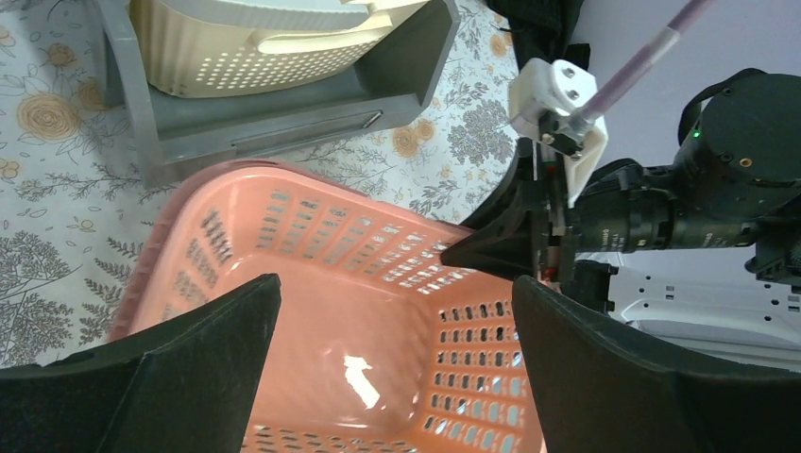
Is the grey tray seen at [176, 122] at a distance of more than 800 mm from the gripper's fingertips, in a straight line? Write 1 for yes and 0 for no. 0
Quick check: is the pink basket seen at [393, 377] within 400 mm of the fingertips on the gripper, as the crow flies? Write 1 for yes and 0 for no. 1
